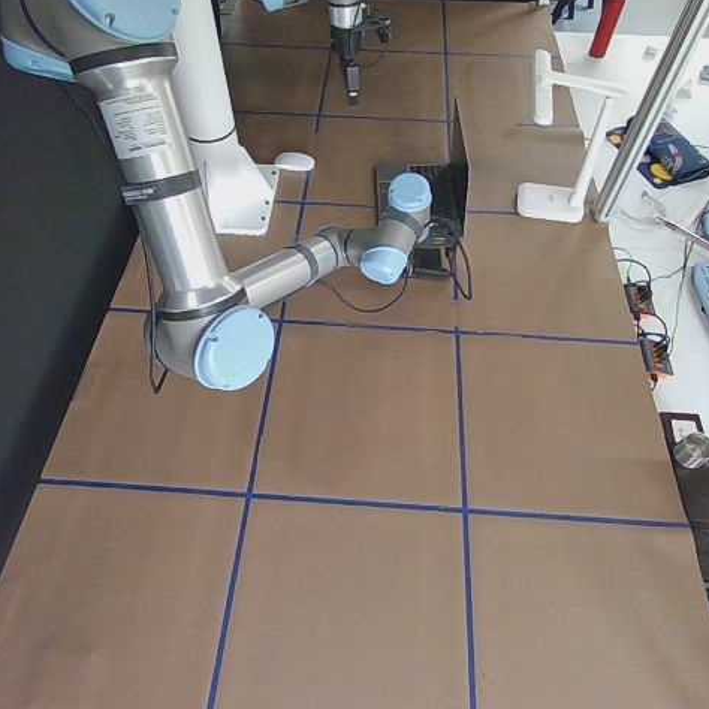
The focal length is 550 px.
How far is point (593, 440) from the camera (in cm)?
108.7
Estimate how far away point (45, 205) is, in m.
1.130
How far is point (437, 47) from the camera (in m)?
1.961
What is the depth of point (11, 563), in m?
0.957
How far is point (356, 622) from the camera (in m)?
0.902
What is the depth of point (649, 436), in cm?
109.3
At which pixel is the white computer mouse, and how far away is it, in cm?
(290, 160), 155.5 cm
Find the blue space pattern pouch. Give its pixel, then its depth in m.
(669, 159), 1.720 m
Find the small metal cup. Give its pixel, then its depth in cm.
(694, 449), 108.6 cm
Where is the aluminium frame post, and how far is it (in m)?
(694, 15), 1.023 m
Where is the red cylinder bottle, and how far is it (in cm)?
(611, 15), 201.0 cm
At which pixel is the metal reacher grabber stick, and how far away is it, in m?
(649, 210), 1.622 m
